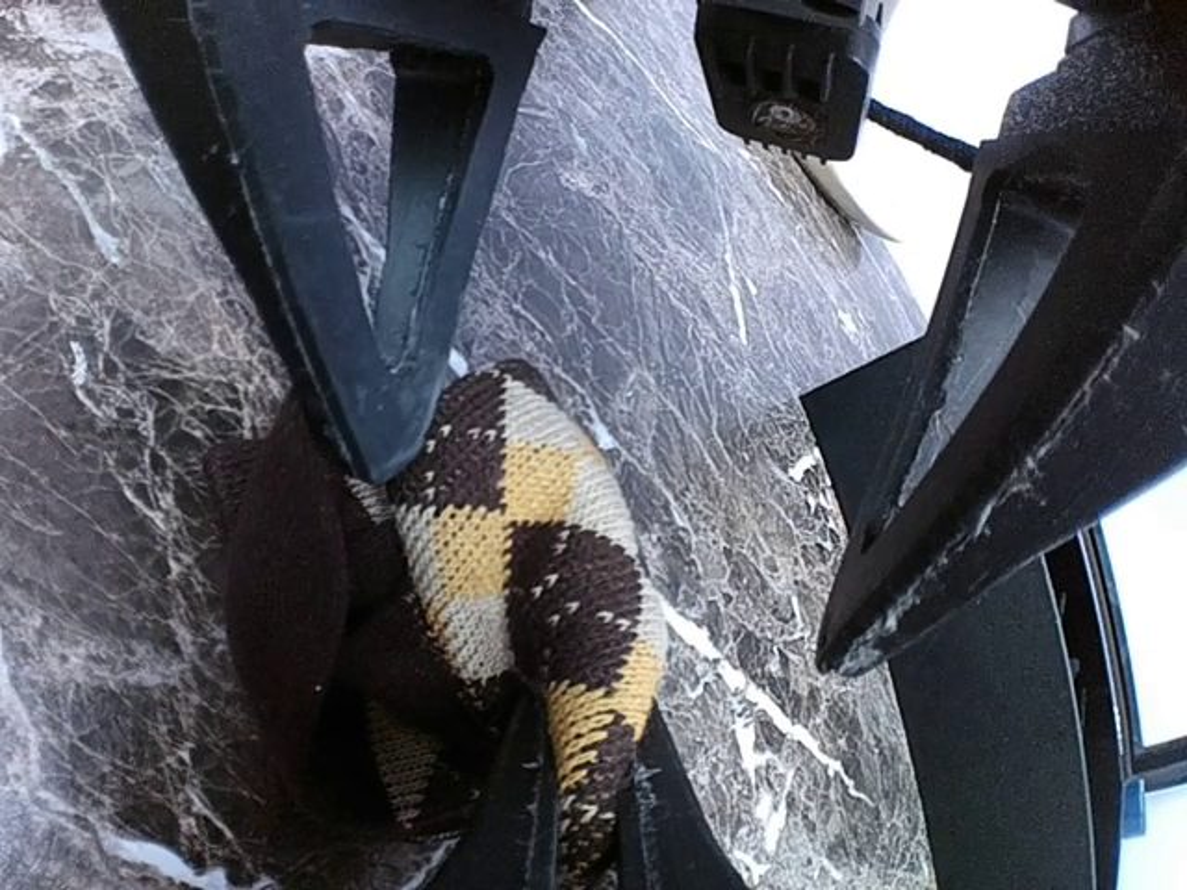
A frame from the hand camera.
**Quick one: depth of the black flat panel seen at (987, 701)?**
About 20.2 cm from the camera.

